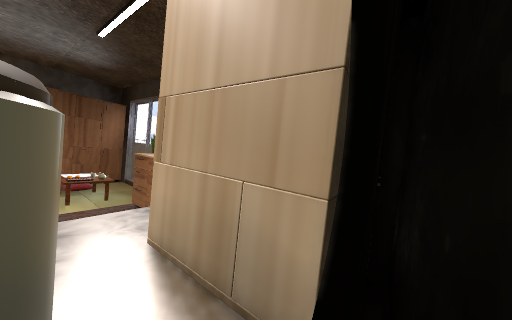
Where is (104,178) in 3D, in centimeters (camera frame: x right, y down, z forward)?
(-249.2, 30.4, 298.8)

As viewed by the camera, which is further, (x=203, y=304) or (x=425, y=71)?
(x=425, y=71)

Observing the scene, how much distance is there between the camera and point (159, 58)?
2741mm

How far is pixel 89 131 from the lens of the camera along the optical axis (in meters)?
3.845

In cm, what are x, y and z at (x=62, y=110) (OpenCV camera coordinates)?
(-372.2, -95.2, 349.4)

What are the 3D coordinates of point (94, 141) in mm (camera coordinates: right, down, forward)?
(-3493, -400, 3929)

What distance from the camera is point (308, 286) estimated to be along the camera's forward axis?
17.2 centimetres

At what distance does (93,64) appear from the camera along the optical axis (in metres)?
3.238

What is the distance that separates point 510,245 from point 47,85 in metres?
5.806

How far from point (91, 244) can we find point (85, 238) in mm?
32

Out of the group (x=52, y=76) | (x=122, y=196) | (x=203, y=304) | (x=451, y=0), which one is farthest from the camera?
(x=52, y=76)

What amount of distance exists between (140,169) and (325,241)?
10.225 ft

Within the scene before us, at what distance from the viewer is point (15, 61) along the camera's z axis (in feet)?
10.714

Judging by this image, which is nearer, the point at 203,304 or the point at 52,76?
the point at 203,304

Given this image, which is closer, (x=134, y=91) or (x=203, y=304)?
(x=203, y=304)

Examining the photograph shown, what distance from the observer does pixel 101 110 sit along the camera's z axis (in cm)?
396.8

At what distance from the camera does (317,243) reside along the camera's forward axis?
0.553 ft

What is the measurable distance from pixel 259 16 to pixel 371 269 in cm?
209.9

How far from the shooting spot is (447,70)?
24.16 inches

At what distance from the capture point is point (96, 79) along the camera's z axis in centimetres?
407.6

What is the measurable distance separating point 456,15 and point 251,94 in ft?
2.814

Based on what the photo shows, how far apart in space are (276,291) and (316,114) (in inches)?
7.32

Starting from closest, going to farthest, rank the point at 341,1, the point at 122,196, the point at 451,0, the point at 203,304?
the point at 341,1, the point at 203,304, the point at 451,0, the point at 122,196
